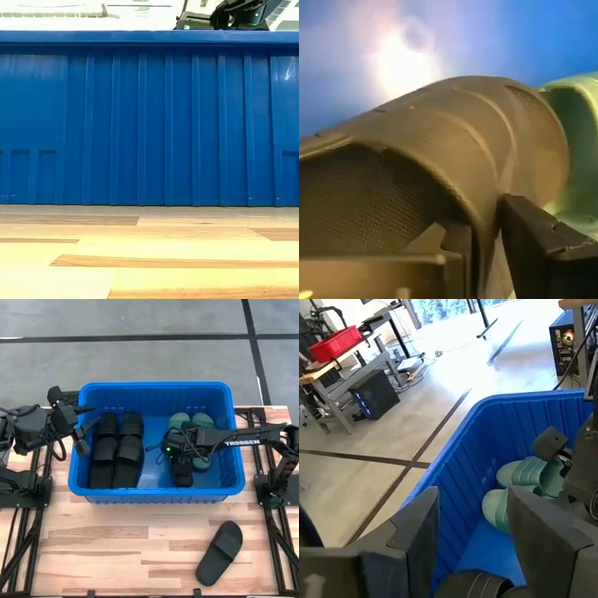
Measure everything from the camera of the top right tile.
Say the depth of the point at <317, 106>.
Approximately 6.5 inches.
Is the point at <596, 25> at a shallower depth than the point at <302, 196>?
nope
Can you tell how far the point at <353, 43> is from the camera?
That's 6.6 inches.
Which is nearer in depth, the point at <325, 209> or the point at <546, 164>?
Going with the point at <325, 209>.
